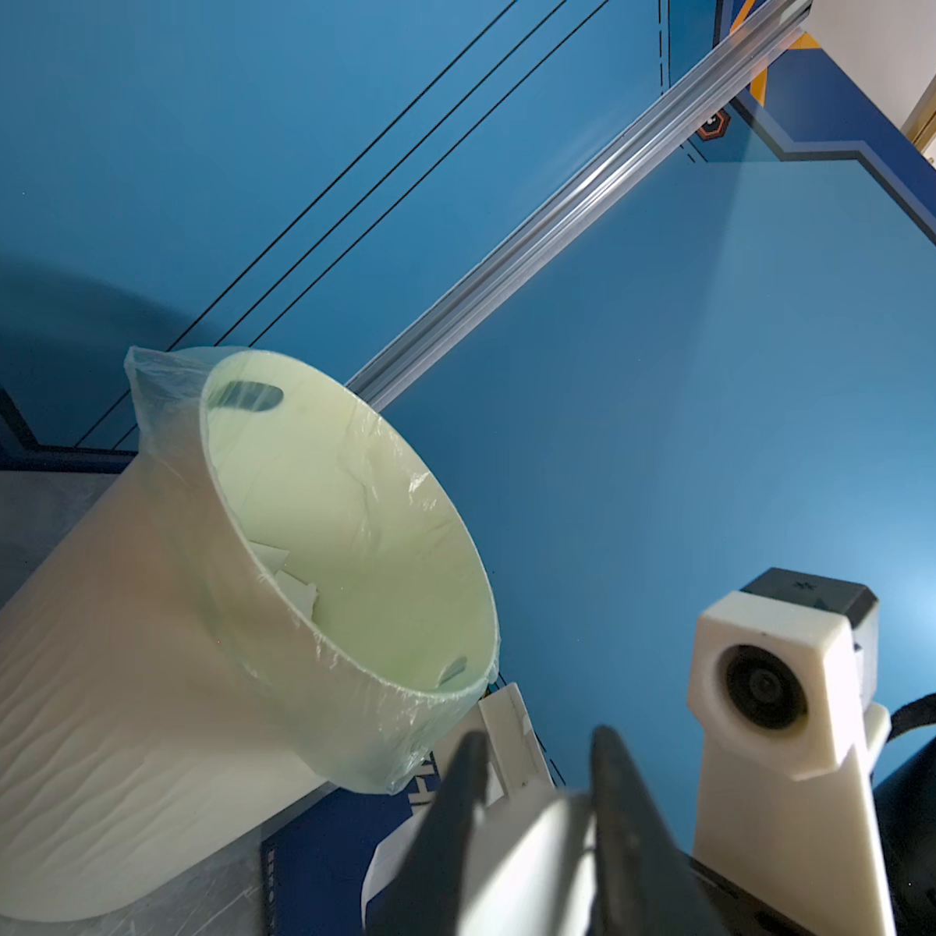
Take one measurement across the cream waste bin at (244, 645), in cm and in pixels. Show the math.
Actual size ≈ 24.1 cm
Edges: (35, 572), (400, 786)
Size in the image = sqrt((400 - 35)^2 + (786 - 572)^2) = 423 px
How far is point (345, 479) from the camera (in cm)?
48.7
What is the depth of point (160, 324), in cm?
48.3
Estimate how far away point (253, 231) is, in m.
0.466
